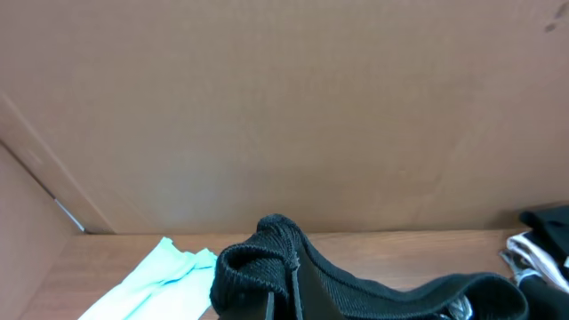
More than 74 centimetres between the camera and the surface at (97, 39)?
no
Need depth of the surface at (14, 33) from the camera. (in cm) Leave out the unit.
40.7
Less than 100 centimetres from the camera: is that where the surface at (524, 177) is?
yes
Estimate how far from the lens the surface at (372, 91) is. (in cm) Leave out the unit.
48.4
